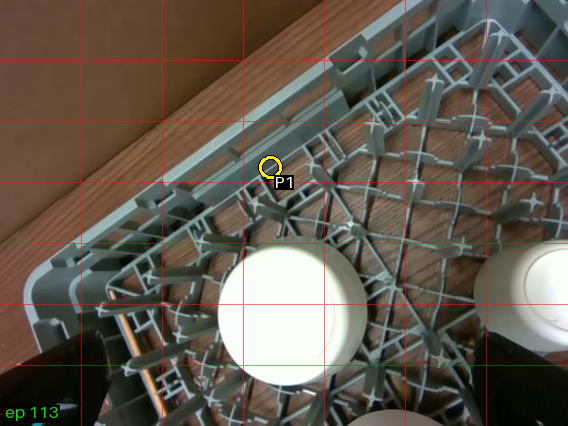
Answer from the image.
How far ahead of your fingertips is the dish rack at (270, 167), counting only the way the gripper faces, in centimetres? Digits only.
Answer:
29.0
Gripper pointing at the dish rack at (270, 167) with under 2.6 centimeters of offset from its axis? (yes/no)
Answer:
No.
